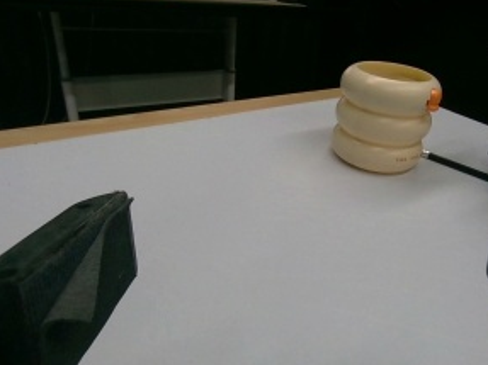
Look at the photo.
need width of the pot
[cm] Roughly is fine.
about 9 cm
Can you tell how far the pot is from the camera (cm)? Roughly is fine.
about 36 cm
